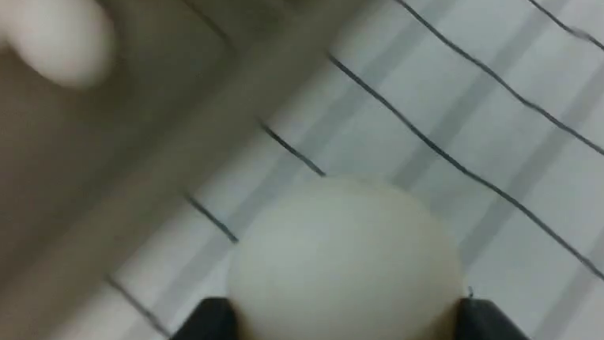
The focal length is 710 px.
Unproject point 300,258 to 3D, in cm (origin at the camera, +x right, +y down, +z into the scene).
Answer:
(0.0, 1.5, 11.8)

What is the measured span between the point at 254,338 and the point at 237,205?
19.7 centimetres

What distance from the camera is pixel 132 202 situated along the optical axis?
215 mm

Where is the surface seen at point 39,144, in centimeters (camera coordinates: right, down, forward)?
(-11.5, -1.1, 32.0)

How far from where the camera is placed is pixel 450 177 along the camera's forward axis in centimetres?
32.3

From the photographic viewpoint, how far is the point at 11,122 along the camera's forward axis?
12.73 inches

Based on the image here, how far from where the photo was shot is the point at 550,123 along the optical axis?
35.2cm

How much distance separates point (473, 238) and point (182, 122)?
0.464 ft

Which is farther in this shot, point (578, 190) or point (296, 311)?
point (578, 190)

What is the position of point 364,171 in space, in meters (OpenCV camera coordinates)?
(0.028, 0.001, 0.319)

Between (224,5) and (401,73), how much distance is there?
9.2cm

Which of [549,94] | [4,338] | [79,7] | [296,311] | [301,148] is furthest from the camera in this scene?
[549,94]

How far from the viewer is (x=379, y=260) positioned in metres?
0.12

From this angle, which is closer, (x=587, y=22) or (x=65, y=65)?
(x=65, y=65)

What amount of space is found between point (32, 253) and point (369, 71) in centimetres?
16.9

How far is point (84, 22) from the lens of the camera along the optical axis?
0.982 feet

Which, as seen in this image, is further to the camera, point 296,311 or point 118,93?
point 118,93

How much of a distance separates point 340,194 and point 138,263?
7.77 inches

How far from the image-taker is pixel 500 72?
36.4 cm

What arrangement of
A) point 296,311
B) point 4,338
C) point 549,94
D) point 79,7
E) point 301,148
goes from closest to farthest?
point 296,311 → point 4,338 → point 79,7 → point 301,148 → point 549,94

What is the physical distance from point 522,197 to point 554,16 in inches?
4.61

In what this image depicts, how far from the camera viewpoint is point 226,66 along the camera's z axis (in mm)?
336

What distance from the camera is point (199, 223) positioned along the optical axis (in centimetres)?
30.9
